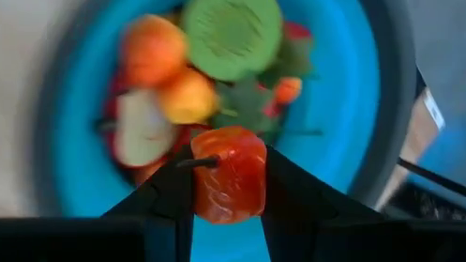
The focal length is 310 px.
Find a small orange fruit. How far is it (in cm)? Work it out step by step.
Position in the image: (187, 97)
Edges: (165, 116), (211, 82)
Apparent size = √((211 − 165)² + (116 − 82)²) = 57 px
Actual size ≈ 2.9 cm
Distance from the camera = focal length × actual size / apparent size = 310 × 2.9 / 57 = 15.8 cm
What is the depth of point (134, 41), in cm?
13.6
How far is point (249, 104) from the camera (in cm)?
15.6
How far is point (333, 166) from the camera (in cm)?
19.4
